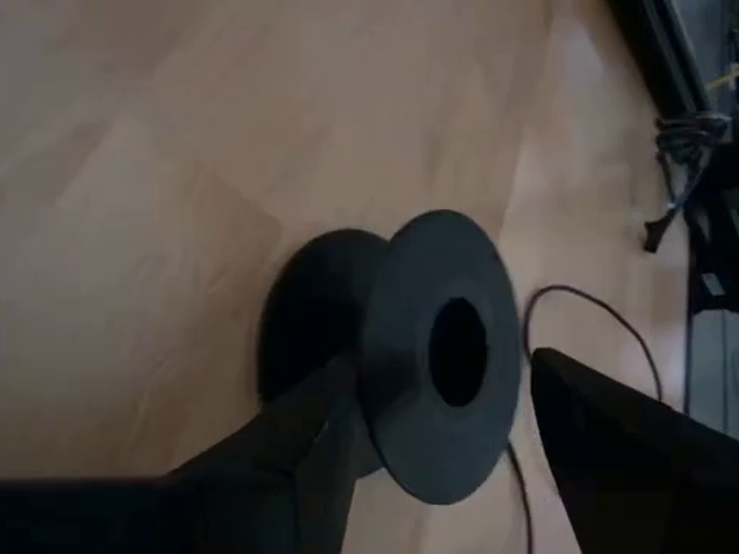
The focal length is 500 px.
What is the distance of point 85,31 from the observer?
104mm

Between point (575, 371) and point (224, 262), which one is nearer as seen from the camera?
point (575, 371)

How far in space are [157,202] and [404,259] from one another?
54 mm

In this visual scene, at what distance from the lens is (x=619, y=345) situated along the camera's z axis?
0.278 meters

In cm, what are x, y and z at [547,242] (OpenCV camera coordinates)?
(8.3, -1.6, 22.8)

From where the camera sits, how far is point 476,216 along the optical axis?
0.190 meters

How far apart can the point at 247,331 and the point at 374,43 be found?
10.3 centimetres

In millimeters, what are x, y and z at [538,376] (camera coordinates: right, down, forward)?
(33, 20, 96)

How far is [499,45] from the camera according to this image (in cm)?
21.8

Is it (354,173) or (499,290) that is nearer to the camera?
(499,290)

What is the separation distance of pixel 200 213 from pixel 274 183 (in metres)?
0.022

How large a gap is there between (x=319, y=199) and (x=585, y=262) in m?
0.174

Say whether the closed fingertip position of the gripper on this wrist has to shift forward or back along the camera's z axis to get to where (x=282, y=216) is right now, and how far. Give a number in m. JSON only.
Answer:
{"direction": "forward", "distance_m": 0.022}

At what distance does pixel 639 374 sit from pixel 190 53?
295mm

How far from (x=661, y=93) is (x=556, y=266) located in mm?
262

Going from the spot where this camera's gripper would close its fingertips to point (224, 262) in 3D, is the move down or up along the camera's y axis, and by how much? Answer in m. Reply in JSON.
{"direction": "up", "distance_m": 0.023}

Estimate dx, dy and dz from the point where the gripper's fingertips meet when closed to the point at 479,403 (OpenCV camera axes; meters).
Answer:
(0.009, 0.011, 0.010)

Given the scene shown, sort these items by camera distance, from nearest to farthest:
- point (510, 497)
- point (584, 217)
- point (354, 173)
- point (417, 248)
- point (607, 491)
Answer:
point (607, 491) → point (417, 248) → point (354, 173) → point (510, 497) → point (584, 217)

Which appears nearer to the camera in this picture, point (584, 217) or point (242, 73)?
point (242, 73)

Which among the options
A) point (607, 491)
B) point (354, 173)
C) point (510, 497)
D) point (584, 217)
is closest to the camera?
point (607, 491)

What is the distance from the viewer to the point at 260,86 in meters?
0.131

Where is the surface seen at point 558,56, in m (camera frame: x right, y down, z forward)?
(0.100, -0.117, 0.258)

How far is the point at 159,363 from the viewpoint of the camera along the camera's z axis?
10.6cm

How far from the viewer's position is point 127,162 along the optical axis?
10.7 cm

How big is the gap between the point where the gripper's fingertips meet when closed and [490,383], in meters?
0.019

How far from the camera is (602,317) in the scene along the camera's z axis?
264 millimetres

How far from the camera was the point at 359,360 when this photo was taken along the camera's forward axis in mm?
96
